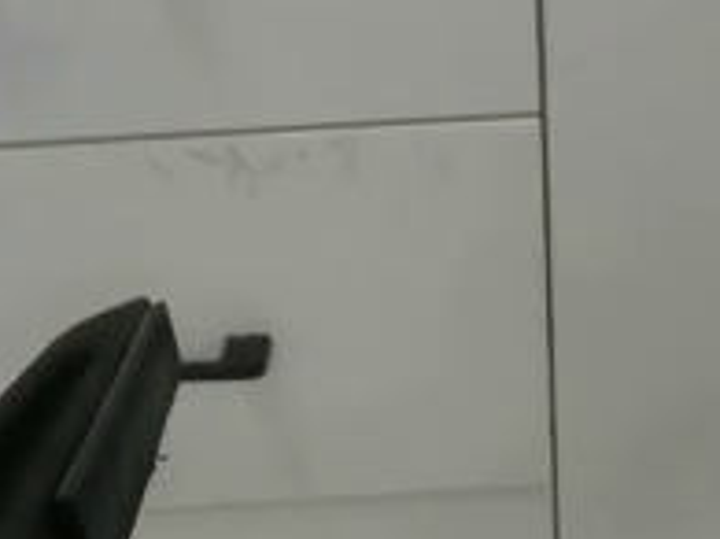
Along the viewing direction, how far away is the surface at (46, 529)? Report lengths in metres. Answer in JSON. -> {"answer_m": 0.101}
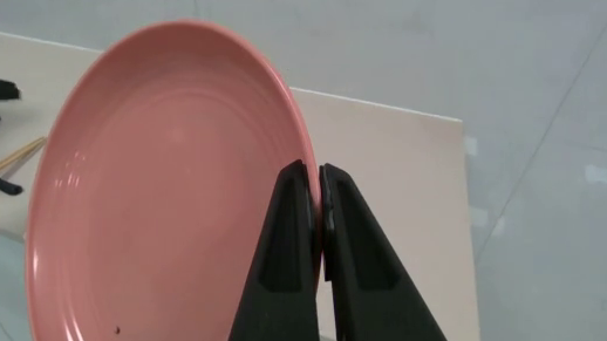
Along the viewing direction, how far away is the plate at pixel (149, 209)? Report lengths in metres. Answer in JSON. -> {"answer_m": 0.174}
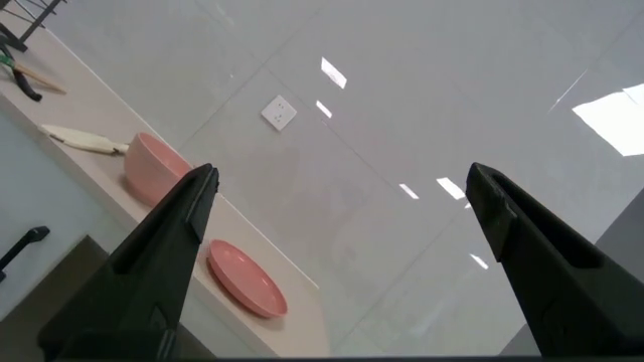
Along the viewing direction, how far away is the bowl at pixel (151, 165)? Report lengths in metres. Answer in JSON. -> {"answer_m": 0.489}
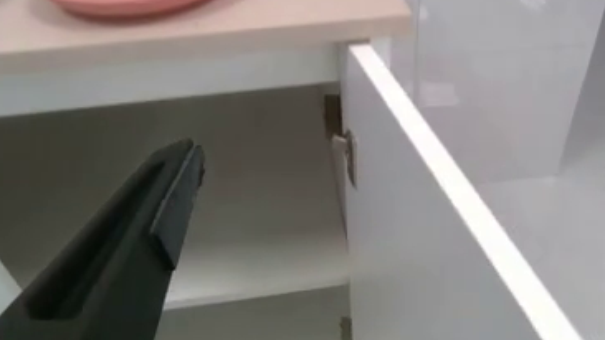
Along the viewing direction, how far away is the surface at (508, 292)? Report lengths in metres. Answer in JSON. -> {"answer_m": 0.254}
